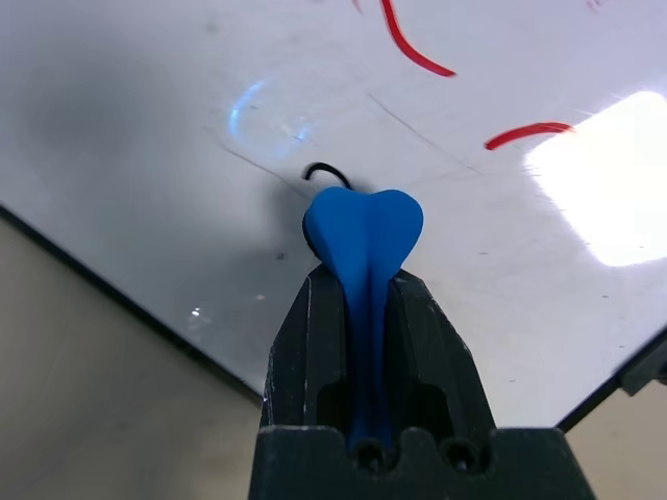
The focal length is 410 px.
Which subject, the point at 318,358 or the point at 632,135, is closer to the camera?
the point at 318,358

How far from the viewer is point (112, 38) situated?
13.1 cm

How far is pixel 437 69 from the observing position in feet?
0.40

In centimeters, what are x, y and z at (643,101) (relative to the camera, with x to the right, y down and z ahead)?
(9.1, -4.3, 11.7)

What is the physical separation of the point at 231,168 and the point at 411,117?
59mm

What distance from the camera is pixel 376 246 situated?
0.352ft

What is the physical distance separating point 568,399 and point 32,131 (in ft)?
0.67

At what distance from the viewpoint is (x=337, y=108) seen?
12.7 centimetres

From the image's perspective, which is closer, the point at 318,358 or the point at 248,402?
the point at 318,358

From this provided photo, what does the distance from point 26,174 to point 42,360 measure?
6.5 cm

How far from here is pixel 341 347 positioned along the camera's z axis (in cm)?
8.2

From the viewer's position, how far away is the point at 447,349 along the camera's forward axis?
0.08m

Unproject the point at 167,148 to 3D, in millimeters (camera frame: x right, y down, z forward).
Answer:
(-53, -34, 136)

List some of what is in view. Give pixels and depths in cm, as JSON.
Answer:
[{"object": "eraser", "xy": [366, 234], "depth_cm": 10.8}]

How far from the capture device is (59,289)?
0.446 feet

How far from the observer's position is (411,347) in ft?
0.28

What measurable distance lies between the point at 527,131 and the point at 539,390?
0.09 metres
